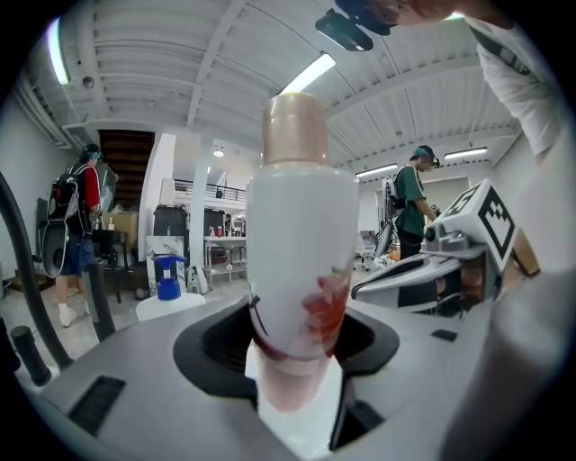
Measured from the camera, the point at (234, 157) is 6.5 m away.
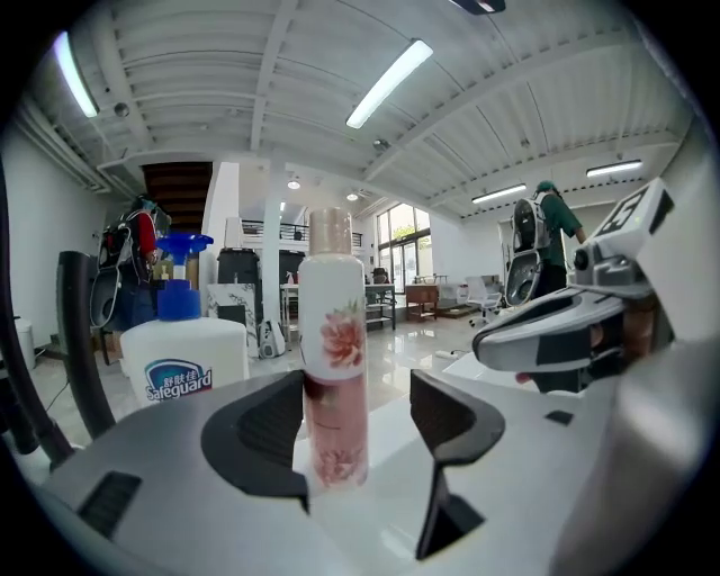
Measured from the camera, the point at (225, 164) is 2.1 m away.
